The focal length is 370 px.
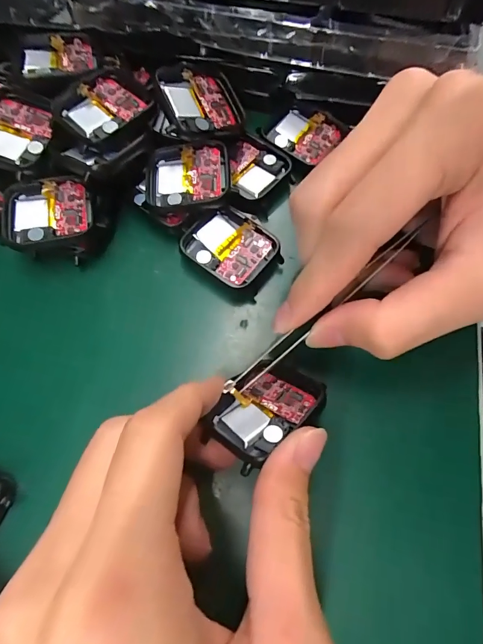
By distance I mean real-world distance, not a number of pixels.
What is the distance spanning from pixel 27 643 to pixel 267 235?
0.164 metres

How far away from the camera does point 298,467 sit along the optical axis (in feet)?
0.400

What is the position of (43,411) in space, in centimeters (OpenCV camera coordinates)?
(-9.1, 4.1, 16.8)

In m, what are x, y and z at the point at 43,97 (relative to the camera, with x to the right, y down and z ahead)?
(-0.100, -0.113, 0.184)

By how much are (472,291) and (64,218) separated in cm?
17.8

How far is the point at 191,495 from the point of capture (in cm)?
14.1

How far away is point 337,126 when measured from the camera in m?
0.208

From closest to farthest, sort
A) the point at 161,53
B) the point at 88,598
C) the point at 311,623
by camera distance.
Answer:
the point at 88,598
the point at 311,623
the point at 161,53

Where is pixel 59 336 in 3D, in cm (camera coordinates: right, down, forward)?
(-9.0, 0.7, 18.2)

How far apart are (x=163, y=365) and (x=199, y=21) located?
0.569 ft

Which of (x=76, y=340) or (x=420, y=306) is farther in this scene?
(x=76, y=340)

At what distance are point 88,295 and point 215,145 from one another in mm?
100

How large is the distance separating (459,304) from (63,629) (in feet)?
0.452

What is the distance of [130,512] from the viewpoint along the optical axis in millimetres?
87

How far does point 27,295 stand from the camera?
0.598ft

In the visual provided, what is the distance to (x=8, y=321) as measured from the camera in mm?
180

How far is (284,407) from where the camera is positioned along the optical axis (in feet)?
0.481

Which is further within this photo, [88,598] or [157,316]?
[157,316]

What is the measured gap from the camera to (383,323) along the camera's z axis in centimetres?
12.8

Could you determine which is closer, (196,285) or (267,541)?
(267,541)

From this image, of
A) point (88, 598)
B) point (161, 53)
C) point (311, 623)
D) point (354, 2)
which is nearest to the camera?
point (88, 598)

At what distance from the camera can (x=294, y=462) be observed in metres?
0.122

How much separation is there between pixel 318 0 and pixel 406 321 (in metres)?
0.159
